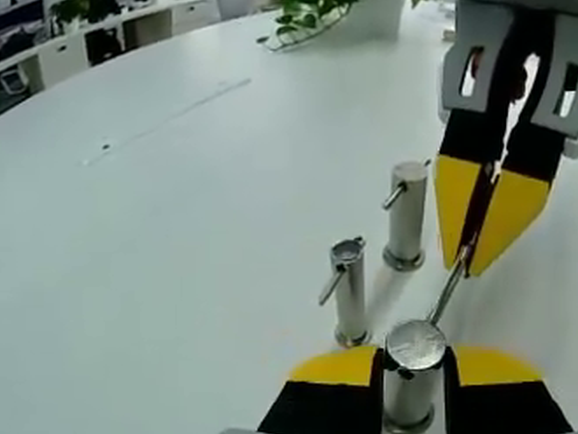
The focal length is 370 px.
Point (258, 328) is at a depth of 20.0 cm.
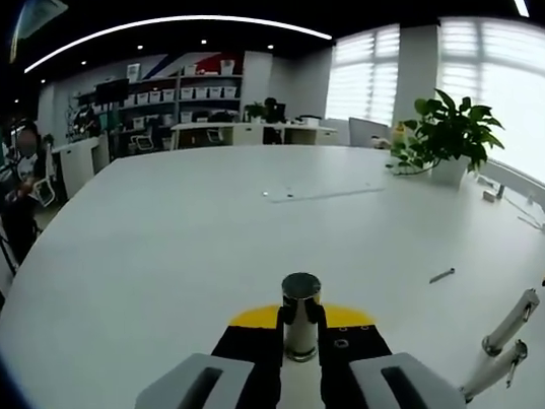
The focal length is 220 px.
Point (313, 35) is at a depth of 356.8 cm.
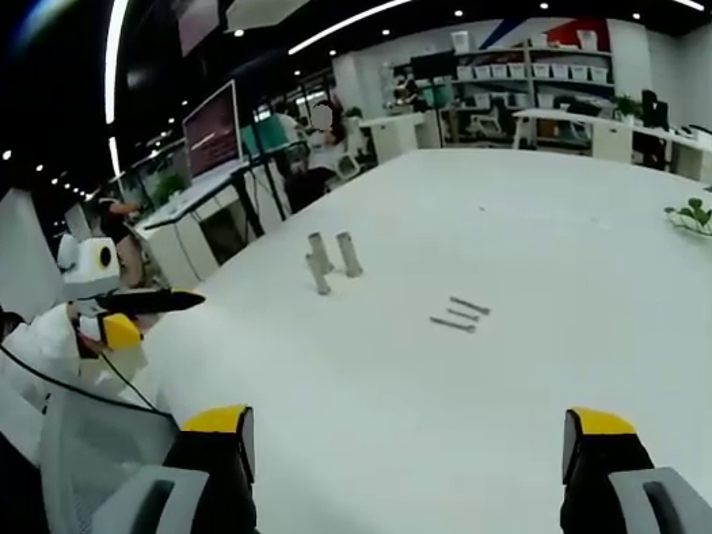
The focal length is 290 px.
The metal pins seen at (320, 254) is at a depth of 44.4 cm.
